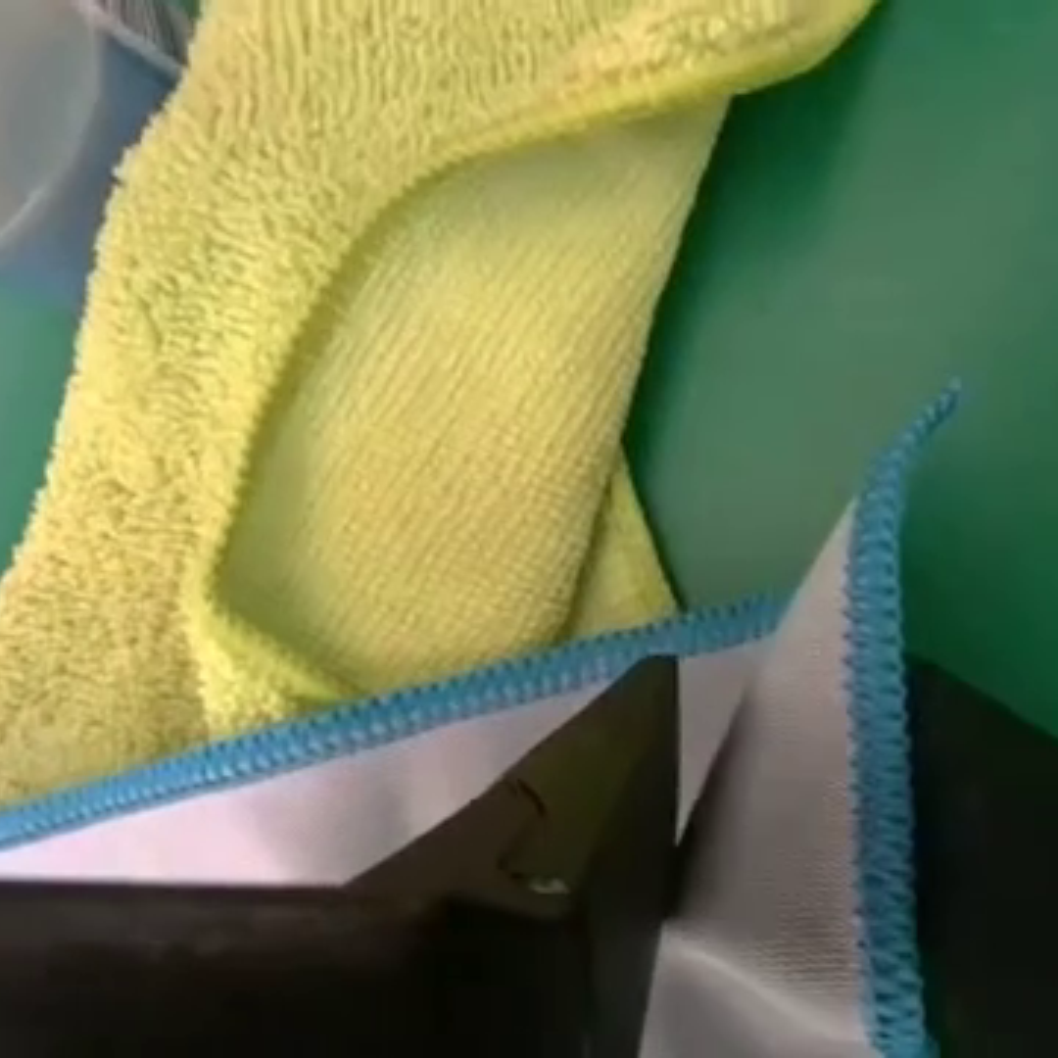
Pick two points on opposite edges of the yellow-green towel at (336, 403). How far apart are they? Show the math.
Real size ≈ 8.2 cm
Edge pixels: (86, 314), (635, 509)
Apparent size = √((635 − 86)² + (509 − 314)²) = 583 px
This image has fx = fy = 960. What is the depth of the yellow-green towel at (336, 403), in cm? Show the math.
Distance from the camera = focal length × real size / apparent size = 960 × 8.2 / 583 = 13.5 cm
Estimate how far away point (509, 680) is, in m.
0.123
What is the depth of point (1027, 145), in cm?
13.0
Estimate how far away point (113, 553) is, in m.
0.142
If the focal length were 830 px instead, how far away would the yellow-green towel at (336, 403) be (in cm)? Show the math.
Distance from the camera = focal length × real size / apparent size = 830 × 8.2 / 583 = 11.7 cm
